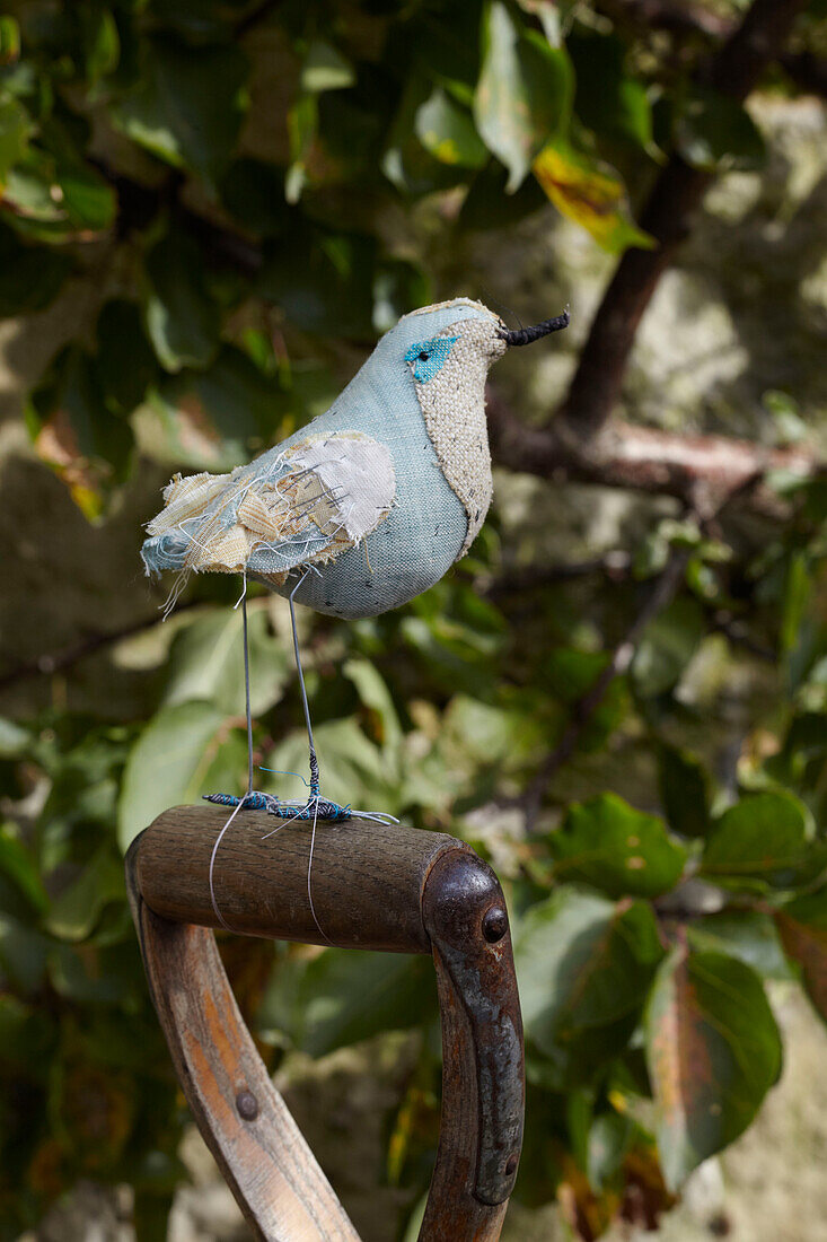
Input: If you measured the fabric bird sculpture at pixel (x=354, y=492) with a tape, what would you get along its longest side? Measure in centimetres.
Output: 19.0cm
